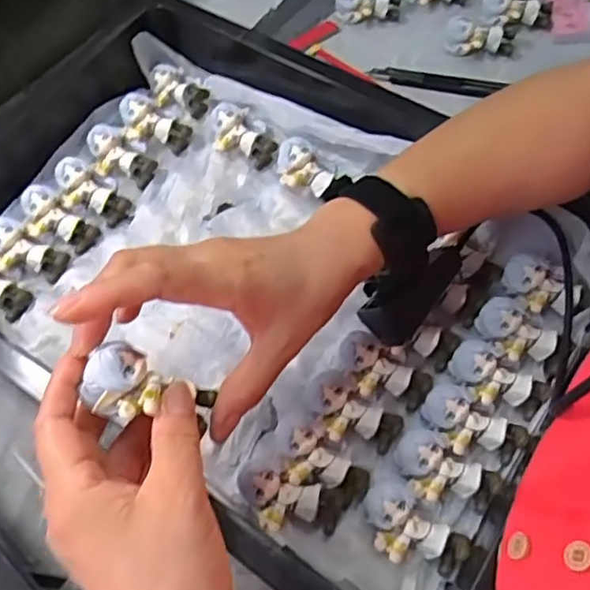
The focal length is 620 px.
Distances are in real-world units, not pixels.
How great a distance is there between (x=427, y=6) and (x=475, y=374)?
376mm

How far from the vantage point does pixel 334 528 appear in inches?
14.73

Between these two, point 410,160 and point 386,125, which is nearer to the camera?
point 410,160

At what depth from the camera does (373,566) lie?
368 mm

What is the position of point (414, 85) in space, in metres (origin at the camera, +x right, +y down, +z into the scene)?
(0.109, -0.192, 0.564)

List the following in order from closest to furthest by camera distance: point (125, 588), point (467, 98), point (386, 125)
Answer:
point (125, 588), point (386, 125), point (467, 98)

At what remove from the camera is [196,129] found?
1.735 ft

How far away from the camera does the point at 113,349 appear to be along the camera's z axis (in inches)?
11.26

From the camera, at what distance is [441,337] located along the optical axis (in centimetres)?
41.7

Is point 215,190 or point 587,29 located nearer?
point 215,190

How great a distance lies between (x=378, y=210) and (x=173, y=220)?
8.11 inches

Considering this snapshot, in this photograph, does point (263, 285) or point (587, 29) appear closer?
point (263, 285)

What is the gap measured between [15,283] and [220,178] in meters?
0.176

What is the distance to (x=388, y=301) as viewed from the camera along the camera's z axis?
0.372 meters

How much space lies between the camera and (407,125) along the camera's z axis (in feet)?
1.472

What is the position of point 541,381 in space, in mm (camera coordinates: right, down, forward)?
(164, 57, 412)

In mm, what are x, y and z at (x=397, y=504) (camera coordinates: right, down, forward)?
(58, 119, 357)

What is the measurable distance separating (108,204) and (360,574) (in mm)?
327

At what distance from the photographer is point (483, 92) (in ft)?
1.808

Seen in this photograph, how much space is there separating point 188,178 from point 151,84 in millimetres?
99

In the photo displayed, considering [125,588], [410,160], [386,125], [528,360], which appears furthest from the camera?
[386,125]

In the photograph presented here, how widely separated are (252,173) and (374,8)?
0.697 feet

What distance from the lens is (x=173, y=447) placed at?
26.9cm
